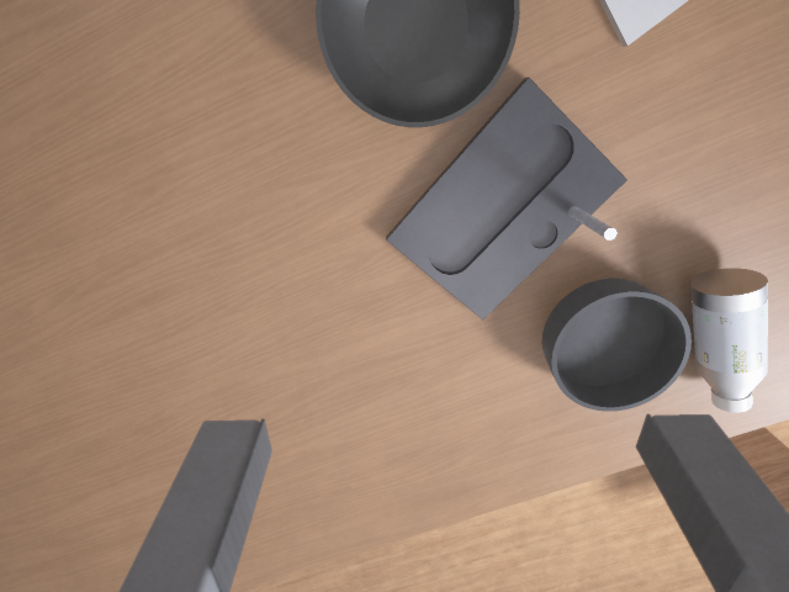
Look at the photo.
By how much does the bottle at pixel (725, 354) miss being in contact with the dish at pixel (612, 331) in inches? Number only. 0.4
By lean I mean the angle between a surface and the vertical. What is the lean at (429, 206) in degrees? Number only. 90
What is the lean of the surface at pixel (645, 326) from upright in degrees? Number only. 90
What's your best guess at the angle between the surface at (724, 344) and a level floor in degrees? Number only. 40
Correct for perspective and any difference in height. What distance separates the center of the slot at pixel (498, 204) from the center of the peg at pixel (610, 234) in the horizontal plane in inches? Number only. 2.4
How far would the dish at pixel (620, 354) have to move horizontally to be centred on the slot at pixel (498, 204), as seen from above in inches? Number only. 6.4
